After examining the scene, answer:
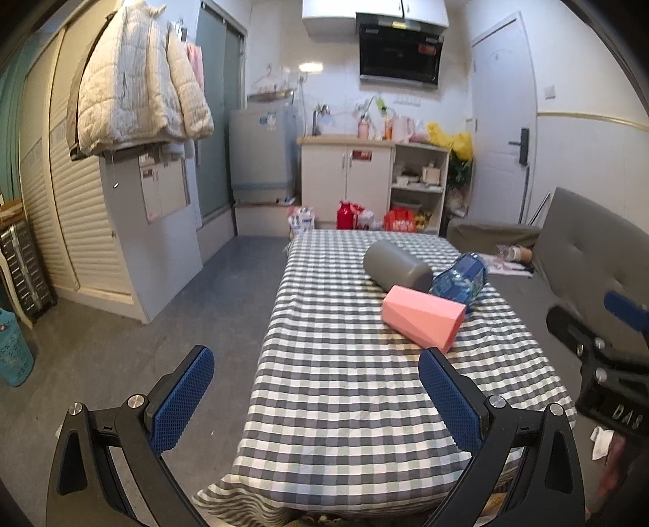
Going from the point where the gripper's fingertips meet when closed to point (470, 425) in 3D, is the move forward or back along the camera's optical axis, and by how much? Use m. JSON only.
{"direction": "back", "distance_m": 0.073}

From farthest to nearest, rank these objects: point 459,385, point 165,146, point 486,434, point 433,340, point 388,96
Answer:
point 388,96 > point 165,146 > point 433,340 > point 459,385 > point 486,434

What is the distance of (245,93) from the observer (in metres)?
1.838

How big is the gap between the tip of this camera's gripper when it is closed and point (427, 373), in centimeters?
6.1

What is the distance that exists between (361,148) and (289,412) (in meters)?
1.911

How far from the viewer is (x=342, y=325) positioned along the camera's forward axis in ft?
1.065

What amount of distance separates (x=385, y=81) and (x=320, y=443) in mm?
2541

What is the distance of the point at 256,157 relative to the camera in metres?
1.747

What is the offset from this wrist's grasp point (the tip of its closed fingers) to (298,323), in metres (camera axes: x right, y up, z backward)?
(-0.022, -0.027, -0.196)

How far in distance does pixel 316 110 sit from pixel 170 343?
2.125 metres

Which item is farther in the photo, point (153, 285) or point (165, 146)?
point (153, 285)

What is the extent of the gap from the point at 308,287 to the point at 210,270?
1.321m

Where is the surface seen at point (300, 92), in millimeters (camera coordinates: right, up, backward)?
(-136, 1707, -1841)

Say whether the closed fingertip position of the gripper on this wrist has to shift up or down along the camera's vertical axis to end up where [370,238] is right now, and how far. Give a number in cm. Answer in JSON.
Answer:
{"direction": "up", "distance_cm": 12.9}

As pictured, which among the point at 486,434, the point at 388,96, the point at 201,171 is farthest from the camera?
the point at 388,96

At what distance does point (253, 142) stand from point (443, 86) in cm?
184.6

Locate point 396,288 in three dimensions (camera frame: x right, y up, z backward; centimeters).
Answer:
(10.3, -1.4, -30.7)

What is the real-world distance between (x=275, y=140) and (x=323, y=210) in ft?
2.279

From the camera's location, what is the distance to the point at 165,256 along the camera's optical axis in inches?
45.97

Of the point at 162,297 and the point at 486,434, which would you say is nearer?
the point at 486,434

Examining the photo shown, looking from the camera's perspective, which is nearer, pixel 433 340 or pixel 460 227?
pixel 433 340

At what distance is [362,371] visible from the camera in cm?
25.7

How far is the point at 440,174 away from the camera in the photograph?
183.1 cm

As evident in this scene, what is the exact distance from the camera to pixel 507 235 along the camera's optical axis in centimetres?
94.7

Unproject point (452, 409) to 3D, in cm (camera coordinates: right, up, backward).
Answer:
(5.0, -4.8, -7.2)

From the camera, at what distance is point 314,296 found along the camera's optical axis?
0.382m

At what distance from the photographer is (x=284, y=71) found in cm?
174.4
